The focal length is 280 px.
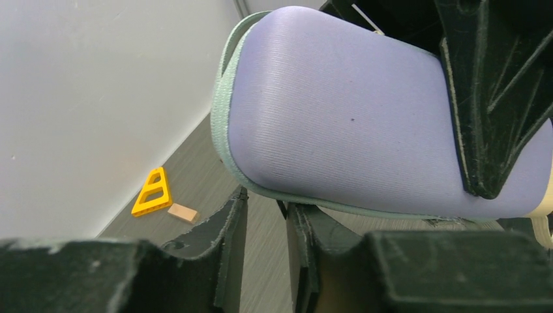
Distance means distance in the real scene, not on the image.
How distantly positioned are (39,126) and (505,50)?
69.7 cm

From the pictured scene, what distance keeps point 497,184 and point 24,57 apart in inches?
27.48

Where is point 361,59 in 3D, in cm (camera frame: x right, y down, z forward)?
(3.2, -3.7, 10.5)

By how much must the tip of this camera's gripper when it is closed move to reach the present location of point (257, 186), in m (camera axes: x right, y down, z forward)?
(-0.004, -0.007, -0.045)

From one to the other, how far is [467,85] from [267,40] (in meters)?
0.084

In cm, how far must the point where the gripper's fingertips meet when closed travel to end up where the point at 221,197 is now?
48.2

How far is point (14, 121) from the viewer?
0.509 meters

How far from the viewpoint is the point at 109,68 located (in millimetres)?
620

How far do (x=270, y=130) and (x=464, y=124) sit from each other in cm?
8.3

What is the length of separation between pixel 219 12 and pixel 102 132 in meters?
0.482

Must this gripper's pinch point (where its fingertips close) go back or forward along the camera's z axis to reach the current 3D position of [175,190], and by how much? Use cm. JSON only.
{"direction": "forward", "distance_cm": 52.0}

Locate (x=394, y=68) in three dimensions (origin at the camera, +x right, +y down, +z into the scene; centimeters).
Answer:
(4.7, -3.5, 11.1)

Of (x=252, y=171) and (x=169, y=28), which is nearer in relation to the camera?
(x=252, y=171)

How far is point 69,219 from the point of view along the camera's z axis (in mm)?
610

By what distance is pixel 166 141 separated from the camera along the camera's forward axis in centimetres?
77.1

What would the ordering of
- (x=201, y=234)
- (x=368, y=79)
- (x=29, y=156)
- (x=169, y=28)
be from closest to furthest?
(x=201, y=234), (x=368, y=79), (x=29, y=156), (x=169, y=28)

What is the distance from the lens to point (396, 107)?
0.110m

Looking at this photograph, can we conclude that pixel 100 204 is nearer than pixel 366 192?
No

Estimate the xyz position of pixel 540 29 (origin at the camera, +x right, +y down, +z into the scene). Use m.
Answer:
(0.107, -0.052, 0.113)

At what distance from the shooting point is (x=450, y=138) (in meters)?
0.119

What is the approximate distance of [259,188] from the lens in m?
0.105

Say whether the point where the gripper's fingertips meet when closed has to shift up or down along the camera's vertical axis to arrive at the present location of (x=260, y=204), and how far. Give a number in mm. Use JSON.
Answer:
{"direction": "down", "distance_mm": 76}

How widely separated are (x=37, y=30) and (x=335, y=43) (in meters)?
0.645

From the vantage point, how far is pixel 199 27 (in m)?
0.792

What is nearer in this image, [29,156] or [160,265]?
[160,265]

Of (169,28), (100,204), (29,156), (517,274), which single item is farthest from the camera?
(169,28)

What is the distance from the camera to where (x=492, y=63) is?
11.1 cm
